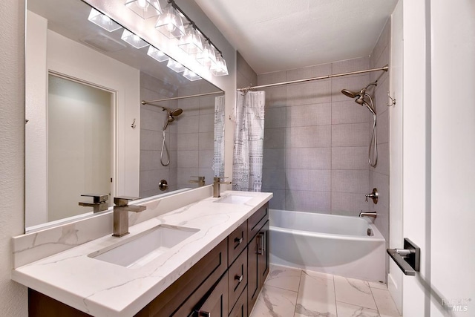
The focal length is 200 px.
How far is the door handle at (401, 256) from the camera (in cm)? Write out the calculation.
Edges: (391, 248), (413, 275)
Actual size ~ 9.8 cm
Apparent size = sqrt((413 - 391)**2 + (275 - 248)**2) = 35 px
Depth = focal length * actual size / apparent size = 200 * 9.8 / 35 = 56.0 cm
